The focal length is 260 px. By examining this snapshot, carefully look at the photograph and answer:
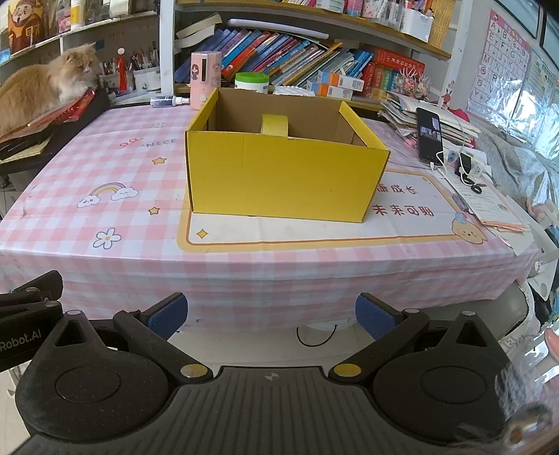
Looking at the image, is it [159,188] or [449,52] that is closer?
[159,188]

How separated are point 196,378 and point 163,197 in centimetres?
34.5

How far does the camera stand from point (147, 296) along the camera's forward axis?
31.5 cm

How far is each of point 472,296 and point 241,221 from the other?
53.8 centimetres

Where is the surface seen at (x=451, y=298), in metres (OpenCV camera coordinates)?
(0.382, 0.136, 0.439)

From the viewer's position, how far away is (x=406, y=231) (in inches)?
14.41

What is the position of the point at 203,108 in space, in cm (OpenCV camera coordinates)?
(-8.9, -16.9, 31.9)

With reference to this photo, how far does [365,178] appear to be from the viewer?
308 mm

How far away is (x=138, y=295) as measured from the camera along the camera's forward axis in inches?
12.37

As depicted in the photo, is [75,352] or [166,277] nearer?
[75,352]

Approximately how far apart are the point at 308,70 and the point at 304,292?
2.364ft

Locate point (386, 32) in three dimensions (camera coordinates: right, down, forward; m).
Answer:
(0.367, -0.626, 0.576)

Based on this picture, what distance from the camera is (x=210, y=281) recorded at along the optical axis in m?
0.305

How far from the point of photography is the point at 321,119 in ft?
1.491

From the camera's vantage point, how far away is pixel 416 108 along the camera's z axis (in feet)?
1.868

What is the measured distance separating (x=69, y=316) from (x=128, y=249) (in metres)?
0.235

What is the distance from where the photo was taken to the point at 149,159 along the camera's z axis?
0.435m

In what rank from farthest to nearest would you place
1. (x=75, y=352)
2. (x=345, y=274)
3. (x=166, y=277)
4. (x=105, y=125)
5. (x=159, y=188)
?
1. (x=105, y=125)
2. (x=159, y=188)
3. (x=345, y=274)
4. (x=166, y=277)
5. (x=75, y=352)

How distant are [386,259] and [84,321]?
1.094ft

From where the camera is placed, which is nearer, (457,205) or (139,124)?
(457,205)

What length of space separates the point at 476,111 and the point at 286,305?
154.4 cm

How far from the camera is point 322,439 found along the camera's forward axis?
0.118 feet

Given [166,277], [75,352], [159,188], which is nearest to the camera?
[75,352]
